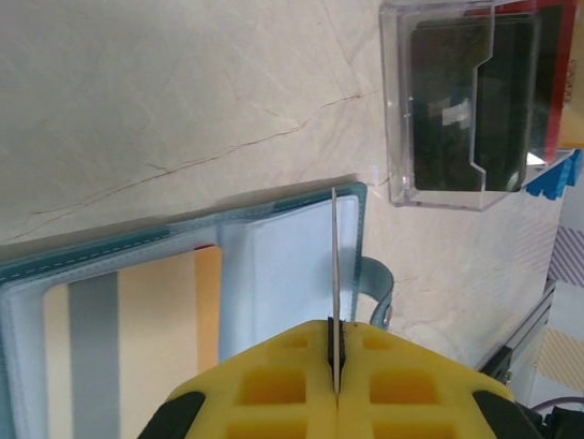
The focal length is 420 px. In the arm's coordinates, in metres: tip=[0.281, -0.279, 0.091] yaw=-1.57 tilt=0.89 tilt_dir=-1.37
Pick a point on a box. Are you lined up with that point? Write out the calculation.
Box: at (397, 100)
Going straight down, the gripper lands at: (173, 259)
Offset right in the picture ~ 0.128 m
Offset up in the picture ~ 0.040 m
Picture right, in the arm's axes = (cos(yaw), sin(yaw)) = (cos(-1.57), sin(-1.57)) = (0.001, -1.000)
Picture up, in the arm's axes = (-sin(yaw), cos(yaw)) = (1.000, 0.001)
Move = offset right * picture right + offset up * picture up = 0.128 * (0.001, -1.000) + 0.040 * (1.000, 0.001) = (0.040, -0.128) m
Target = tip + move = (0.281, -0.279) + (0.040, -0.128) = (0.321, -0.407) m
Distance to move = sqrt(0.040**2 + (-0.128)**2) = 0.134 m
Lined up (within 0.02 m)? 0.134 >= 0.02, so no
